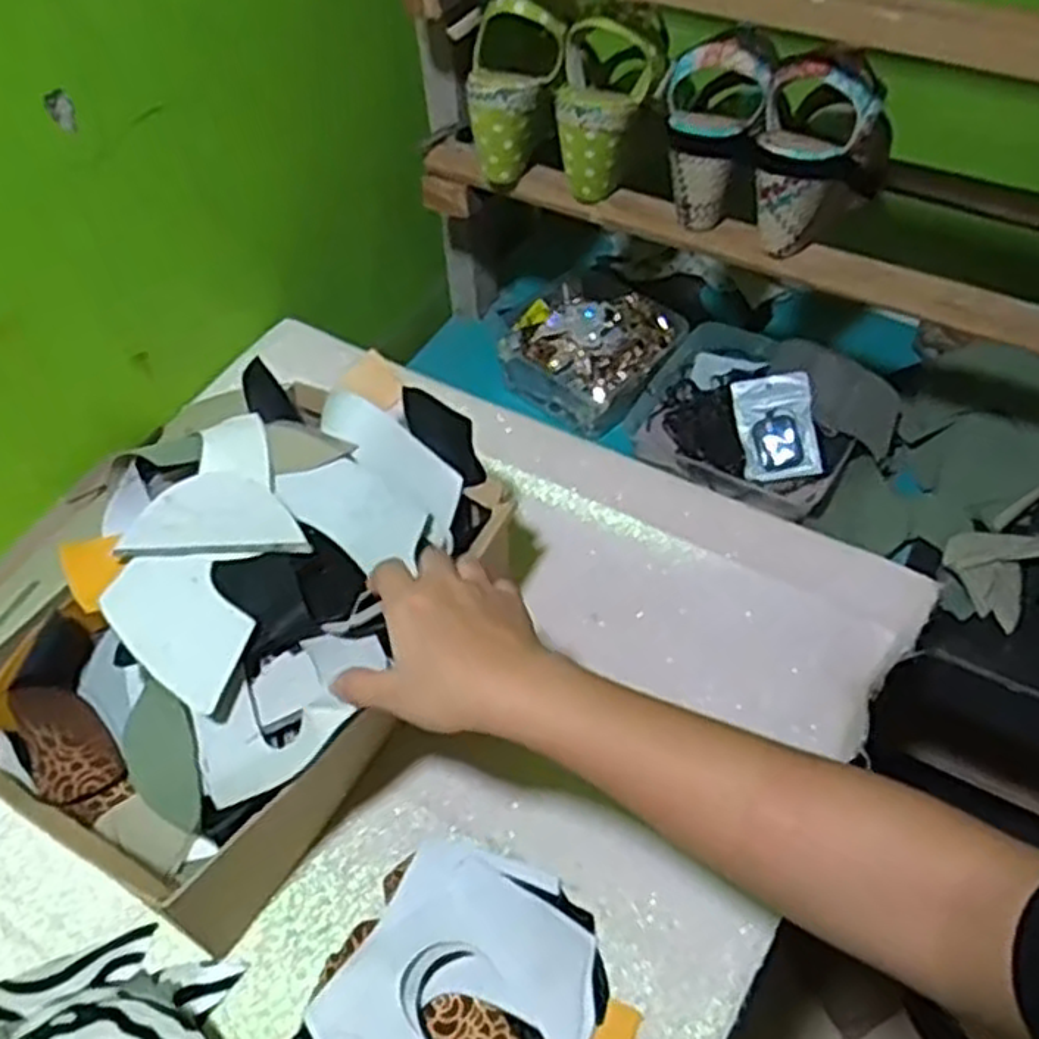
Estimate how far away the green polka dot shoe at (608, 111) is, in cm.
76.7
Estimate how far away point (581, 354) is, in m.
0.960
